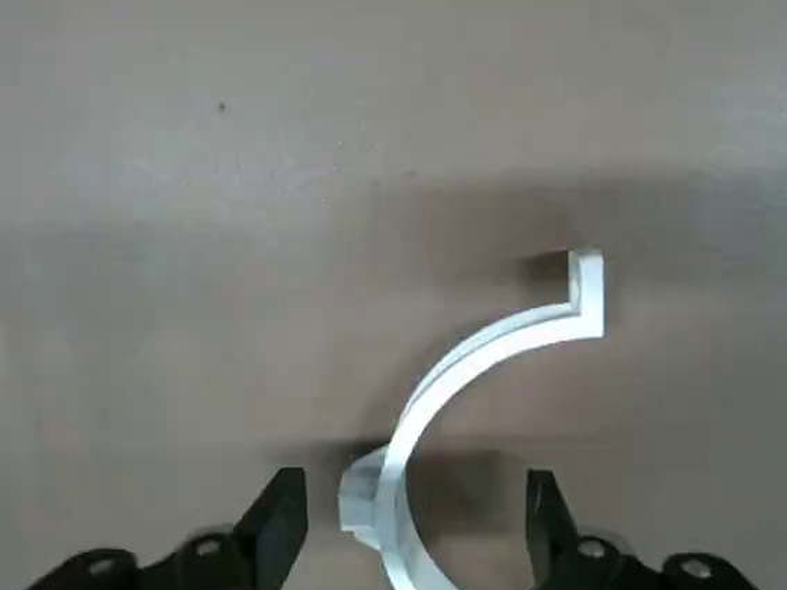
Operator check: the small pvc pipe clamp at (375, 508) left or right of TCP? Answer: left
